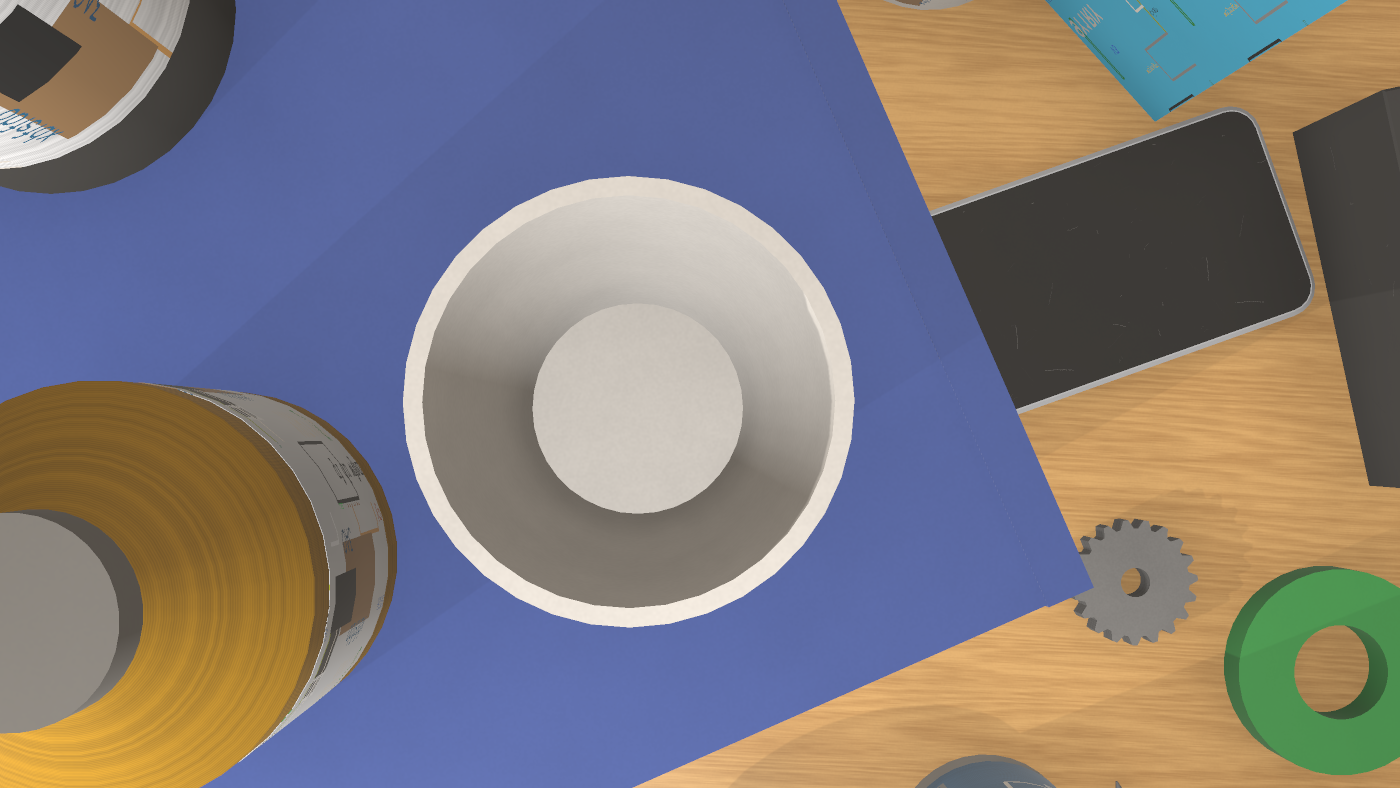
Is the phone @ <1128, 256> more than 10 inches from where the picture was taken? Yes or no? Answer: Yes.
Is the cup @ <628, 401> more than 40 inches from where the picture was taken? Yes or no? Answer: No.
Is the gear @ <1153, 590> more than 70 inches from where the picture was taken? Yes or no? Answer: No.
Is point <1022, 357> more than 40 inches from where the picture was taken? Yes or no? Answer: No.
